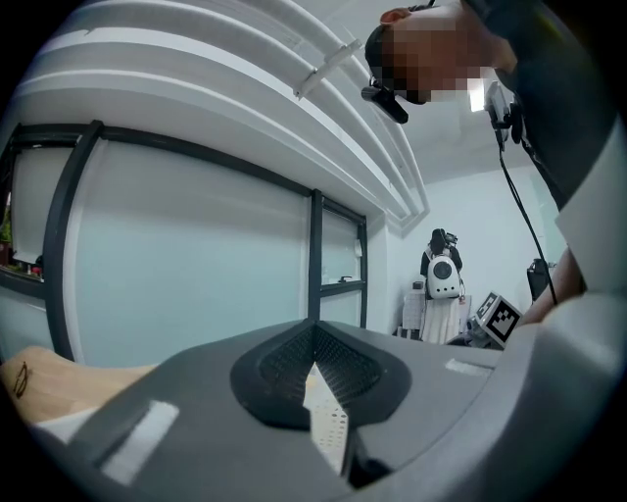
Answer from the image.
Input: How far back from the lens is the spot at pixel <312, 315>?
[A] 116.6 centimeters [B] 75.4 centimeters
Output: [A]
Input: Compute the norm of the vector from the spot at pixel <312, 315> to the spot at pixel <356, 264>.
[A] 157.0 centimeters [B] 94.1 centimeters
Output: [B]
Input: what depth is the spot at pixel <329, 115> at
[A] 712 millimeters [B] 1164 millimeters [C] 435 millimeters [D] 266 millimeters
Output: [A]
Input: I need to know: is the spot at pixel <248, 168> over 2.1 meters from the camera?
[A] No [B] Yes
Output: [A]
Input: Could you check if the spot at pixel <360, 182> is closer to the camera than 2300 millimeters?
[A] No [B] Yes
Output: [B]
